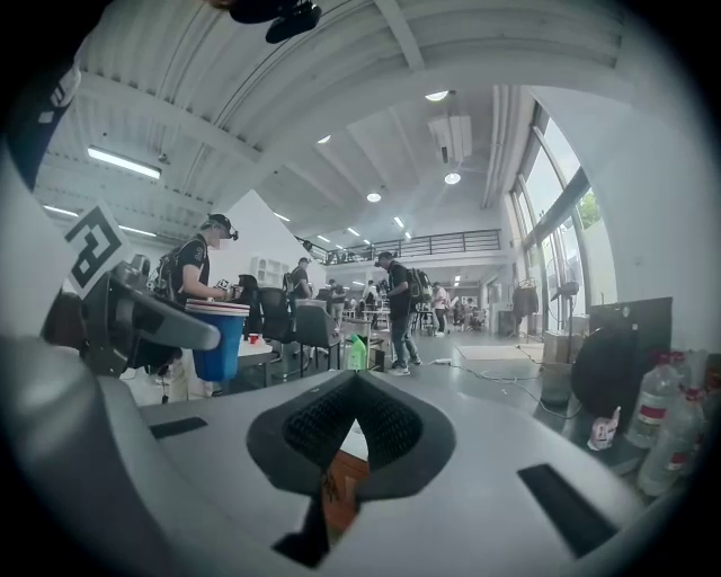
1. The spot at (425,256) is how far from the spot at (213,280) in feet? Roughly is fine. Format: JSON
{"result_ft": 21}
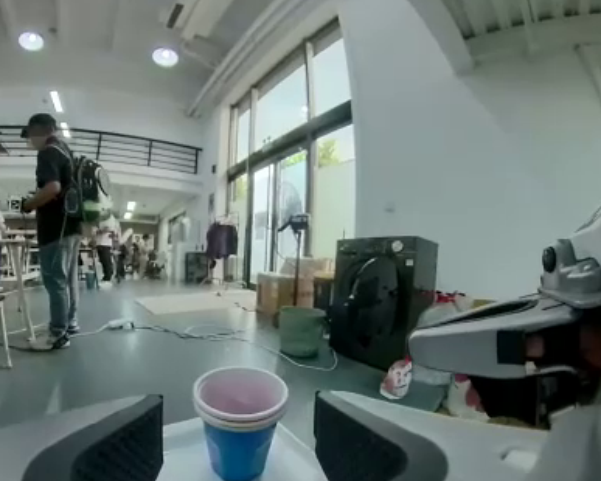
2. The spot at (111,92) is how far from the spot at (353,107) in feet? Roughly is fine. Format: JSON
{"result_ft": 19}
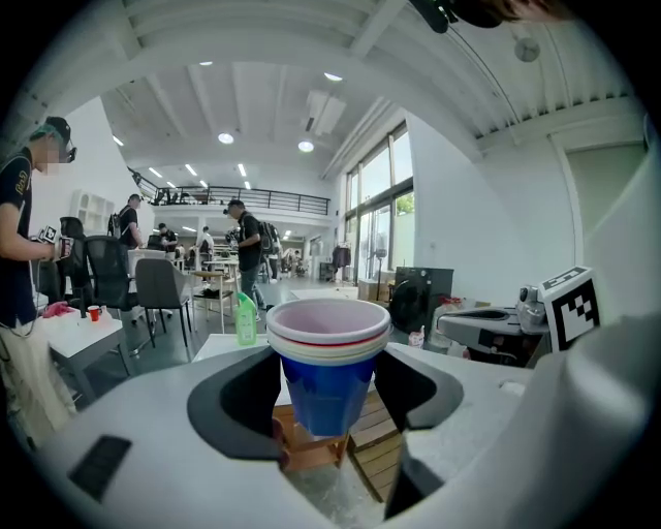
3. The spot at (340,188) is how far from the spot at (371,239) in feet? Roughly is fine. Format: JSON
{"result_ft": 9}
